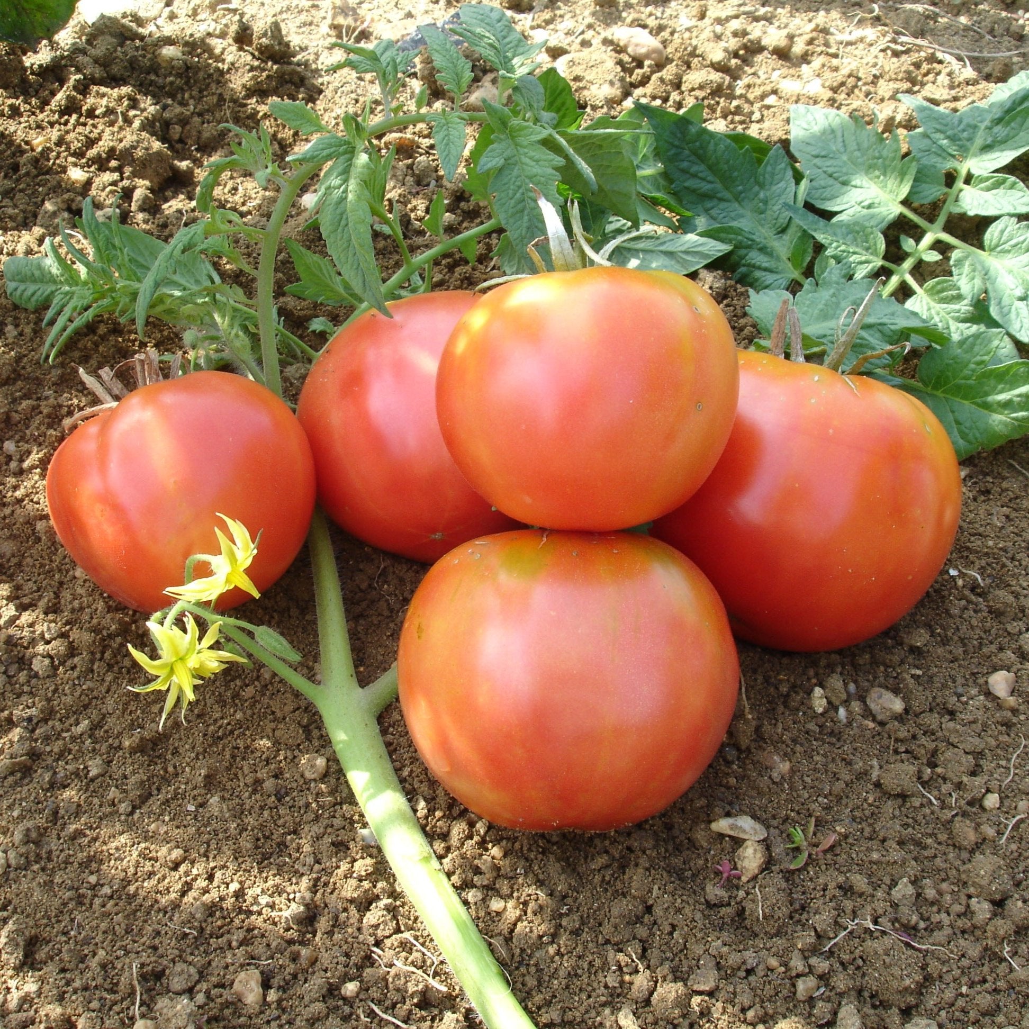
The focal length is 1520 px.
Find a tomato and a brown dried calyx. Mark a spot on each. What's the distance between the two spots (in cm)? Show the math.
Tomato: at (567, 677), depth ≈ 38.0 cm
Brown dried calyx: at (115, 387), depth ≈ 45.0 cm
Offset across the image ≈ 15.3 cm
Depth offset = 45.0 − 38.0 = 7.0 cm
Distance = √(offset across the image² + depth offset²) = √(15.3² + 7.0²) = 16.8 cm
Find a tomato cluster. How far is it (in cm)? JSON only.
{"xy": [566, 459], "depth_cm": 37.6}
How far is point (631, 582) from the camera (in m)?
0.390
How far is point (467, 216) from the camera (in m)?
0.552
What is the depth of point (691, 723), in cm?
38.8
